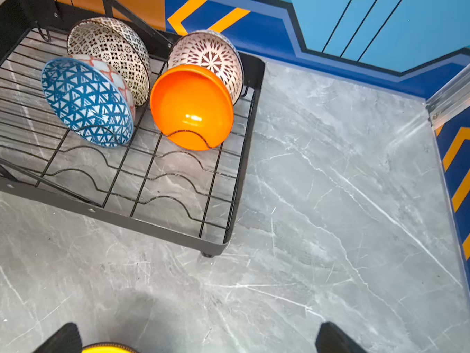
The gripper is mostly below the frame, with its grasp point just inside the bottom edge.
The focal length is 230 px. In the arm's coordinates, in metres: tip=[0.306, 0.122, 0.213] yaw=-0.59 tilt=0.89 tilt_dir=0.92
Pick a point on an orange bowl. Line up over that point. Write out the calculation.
Orange bowl: at (191, 100)
Spot straight below the gripper: (190, 323)
Gap right in the image: about -0.011 m
Gap up in the image: about 0.267 m
Image right, in the arm's axes = (cos(yaw), sin(yaw)) = (cos(-0.59), sin(-0.59)) = (0.831, -0.556)
Image up, in the arm's axes = (-sin(yaw), cos(yaw)) = (0.556, 0.831)
Move = gap right * image right + gap up * image up = -0.011 * (0.831, -0.556) + 0.267 * (0.556, 0.831) = (0.139, 0.228) m
Goal = tip + move = (0.306, 0.122) + (0.139, 0.228) = (0.445, 0.350) m
Length of the move = sqrt(0.139^2 + 0.228^2) = 0.267 m
Already lined up (within 0.02 m)? 0.267 >= 0.02, so no
